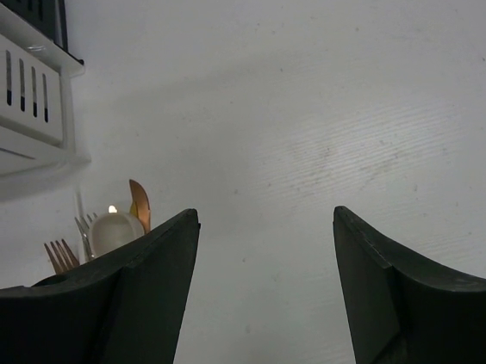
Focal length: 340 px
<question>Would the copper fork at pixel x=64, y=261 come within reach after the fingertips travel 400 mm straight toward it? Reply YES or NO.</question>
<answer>YES</answer>
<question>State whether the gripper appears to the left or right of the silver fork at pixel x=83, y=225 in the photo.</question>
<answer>Right</answer>
